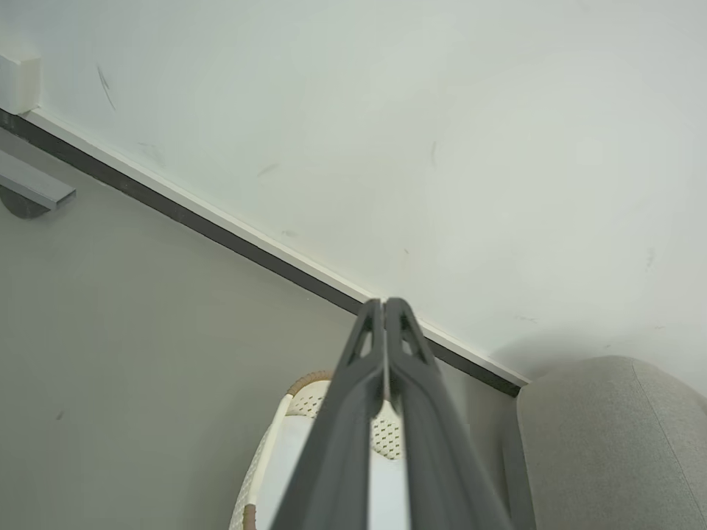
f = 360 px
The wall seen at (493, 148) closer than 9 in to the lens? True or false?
False.
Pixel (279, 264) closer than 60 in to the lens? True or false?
True.
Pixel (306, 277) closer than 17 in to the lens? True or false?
False.
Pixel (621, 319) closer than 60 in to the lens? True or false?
True.
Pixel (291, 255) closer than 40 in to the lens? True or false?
True.
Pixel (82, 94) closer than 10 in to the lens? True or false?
False.
